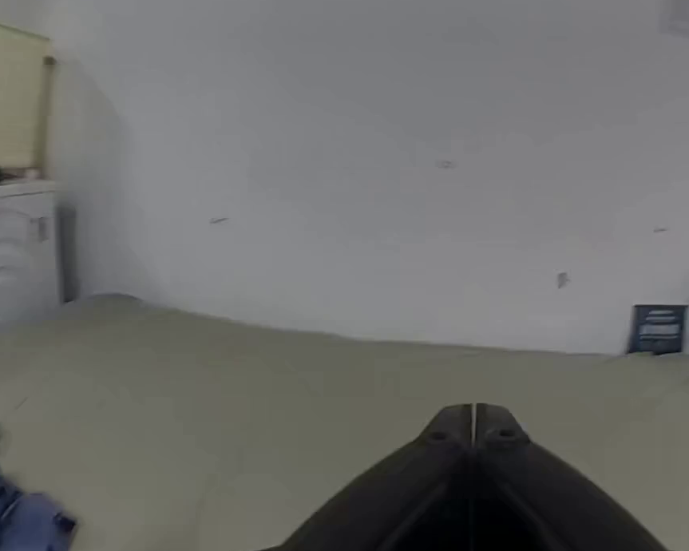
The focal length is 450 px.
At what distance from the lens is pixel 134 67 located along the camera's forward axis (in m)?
1.327

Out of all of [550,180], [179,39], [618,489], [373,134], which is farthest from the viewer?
[179,39]

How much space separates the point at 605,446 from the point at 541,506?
73.2 cm

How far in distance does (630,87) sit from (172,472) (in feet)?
4.279

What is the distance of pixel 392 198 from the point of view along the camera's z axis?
1176mm

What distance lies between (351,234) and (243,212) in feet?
1.086

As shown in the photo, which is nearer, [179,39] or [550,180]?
[550,180]

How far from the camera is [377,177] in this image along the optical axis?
3.860 ft

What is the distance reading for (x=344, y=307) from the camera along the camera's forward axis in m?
1.272

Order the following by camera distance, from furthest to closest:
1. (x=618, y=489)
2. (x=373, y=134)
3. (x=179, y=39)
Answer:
1. (x=179, y=39)
2. (x=373, y=134)
3. (x=618, y=489)

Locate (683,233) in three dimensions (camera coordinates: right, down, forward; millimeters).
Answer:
(906, -95, 979)

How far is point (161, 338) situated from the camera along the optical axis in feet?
3.652

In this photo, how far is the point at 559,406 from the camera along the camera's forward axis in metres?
0.792

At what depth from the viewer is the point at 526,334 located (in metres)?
1.155

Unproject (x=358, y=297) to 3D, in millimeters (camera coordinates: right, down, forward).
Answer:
(38, 60, 1254)

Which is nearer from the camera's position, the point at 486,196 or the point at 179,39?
the point at 486,196

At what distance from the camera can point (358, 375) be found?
97.1cm

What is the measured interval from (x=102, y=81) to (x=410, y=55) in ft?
3.518

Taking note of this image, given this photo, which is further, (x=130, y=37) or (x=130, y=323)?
(x=130, y=37)

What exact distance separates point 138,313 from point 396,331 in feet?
2.460

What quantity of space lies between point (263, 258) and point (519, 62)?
886mm

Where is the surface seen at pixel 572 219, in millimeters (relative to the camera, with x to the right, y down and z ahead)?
(586, -140, 1060)

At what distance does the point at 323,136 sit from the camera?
1194 mm
